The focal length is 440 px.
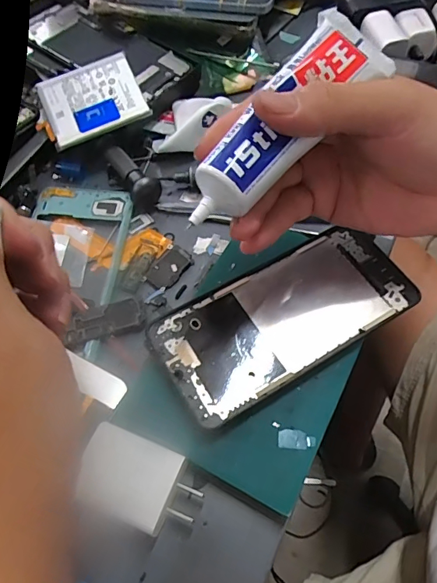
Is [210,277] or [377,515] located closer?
[210,277]

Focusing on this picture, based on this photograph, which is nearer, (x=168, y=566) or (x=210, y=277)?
(x=168, y=566)

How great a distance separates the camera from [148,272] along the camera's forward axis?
12.25 inches

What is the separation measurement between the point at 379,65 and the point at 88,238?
219 mm

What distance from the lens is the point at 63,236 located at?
1.077 ft

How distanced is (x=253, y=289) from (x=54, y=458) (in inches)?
6.34

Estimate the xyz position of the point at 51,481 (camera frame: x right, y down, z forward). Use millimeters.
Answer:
(-56, 64, 148)

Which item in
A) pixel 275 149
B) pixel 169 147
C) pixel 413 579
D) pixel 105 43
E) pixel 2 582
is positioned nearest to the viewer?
pixel 2 582

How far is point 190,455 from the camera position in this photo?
0.24 m

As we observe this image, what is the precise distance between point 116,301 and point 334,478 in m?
0.77

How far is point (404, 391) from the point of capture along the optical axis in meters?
0.55

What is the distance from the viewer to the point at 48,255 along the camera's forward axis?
0.19 metres

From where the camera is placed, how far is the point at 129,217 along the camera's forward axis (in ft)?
1.10

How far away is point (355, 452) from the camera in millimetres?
906

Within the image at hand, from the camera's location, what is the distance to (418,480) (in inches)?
20.40

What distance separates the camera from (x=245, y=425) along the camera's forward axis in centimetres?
24.7

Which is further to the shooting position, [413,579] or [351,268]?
[413,579]

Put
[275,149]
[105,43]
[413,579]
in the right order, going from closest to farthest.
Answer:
[275,149]
[105,43]
[413,579]

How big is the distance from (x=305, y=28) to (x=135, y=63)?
0.19 metres

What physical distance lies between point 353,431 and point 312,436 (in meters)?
0.75

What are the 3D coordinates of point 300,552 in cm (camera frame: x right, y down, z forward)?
(15.6, 49.6, 83.8)

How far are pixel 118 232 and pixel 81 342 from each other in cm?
9.0

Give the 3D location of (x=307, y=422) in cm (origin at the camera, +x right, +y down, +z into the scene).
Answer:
(4.9, 7.2, 24.2)
